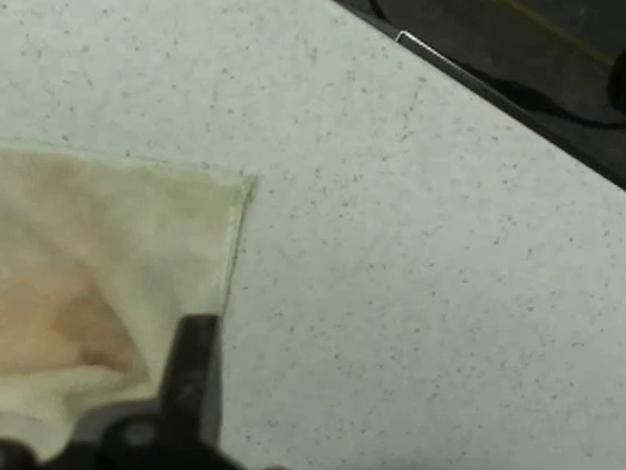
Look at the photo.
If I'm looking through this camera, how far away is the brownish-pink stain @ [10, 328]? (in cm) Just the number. 38.8
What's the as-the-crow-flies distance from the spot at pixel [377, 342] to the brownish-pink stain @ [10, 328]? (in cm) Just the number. 16.9
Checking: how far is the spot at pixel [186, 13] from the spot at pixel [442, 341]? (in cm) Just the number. 19.4
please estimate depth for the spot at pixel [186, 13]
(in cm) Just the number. 35.4
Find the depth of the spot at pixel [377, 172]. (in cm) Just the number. 38.8
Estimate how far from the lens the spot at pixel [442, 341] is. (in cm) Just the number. 42.2
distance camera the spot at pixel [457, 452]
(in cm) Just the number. 44.5
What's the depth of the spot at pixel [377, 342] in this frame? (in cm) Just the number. 41.8
